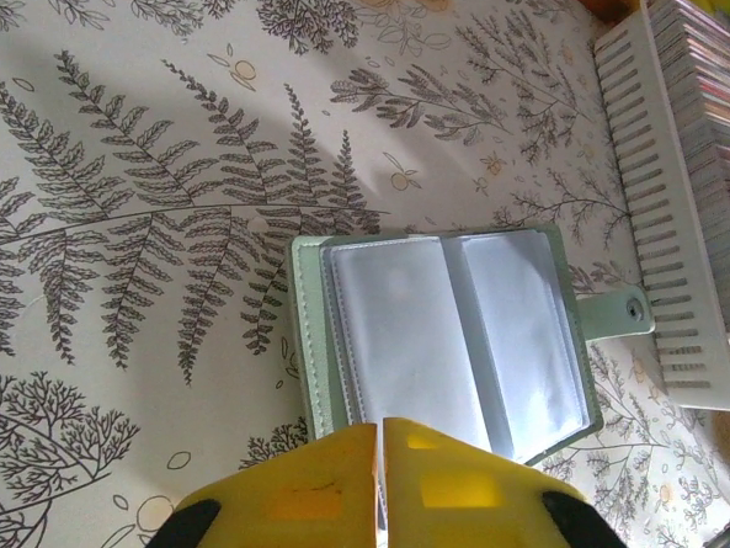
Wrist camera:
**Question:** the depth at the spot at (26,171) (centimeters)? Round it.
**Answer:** The depth is 13 centimeters.

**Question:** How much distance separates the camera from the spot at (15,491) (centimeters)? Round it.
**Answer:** Around 11 centimeters.

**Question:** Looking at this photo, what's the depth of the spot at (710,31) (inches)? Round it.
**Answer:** It's 12 inches away.

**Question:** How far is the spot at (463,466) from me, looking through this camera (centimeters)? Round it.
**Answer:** Approximately 7 centimeters.

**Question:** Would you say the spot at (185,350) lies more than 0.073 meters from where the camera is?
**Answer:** yep

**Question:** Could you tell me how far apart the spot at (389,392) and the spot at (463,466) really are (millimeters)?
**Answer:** Roughly 85 millimeters in a straight line.

